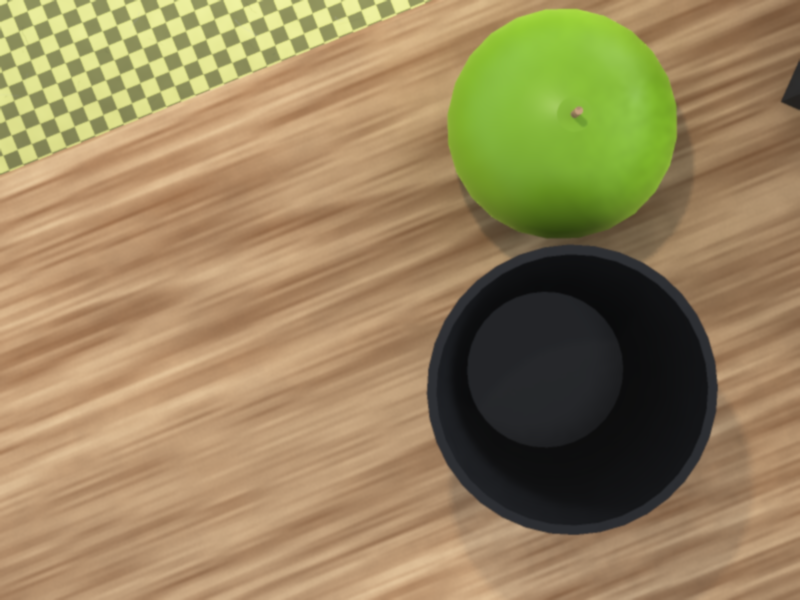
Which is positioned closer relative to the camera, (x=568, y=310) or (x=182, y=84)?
(x=568, y=310)

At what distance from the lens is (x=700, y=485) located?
0.50m

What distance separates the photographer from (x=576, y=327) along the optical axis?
0.49 metres

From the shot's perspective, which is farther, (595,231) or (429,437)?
(429,437)

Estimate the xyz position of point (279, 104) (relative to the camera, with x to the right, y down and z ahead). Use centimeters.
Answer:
(-4.4, -7.1, 49.7)

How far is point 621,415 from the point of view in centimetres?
48.5

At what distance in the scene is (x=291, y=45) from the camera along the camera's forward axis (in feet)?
3.81

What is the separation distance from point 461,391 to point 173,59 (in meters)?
0.76

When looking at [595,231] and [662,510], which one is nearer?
[595,231]

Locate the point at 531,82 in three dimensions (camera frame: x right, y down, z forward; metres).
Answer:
(0.041, -0.068, 0.428)

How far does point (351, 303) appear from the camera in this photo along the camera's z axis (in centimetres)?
49.9

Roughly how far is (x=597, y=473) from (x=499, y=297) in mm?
68

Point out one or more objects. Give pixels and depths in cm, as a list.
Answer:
- cup (572, 389): 49.6 cm

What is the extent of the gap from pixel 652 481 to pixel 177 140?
0.21m

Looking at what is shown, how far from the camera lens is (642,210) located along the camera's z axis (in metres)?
0.50

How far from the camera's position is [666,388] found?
452 millimetres

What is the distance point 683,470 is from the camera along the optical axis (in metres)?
0.42

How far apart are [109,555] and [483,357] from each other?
15.6cm
